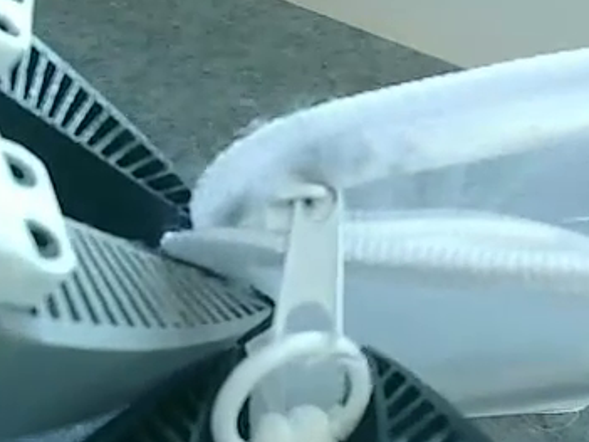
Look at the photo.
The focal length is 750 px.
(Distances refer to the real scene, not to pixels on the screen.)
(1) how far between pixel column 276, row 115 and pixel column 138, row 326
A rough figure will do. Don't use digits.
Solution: fourteen inches
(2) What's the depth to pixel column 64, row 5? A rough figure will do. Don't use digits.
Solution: twenty-one inches
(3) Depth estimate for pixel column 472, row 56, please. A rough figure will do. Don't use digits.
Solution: twenty inches
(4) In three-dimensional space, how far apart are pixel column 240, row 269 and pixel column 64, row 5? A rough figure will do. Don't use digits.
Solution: eighteen inches
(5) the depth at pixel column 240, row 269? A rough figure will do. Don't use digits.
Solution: six inches
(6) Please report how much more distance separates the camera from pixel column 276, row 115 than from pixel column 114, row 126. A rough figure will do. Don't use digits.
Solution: thirteen inches
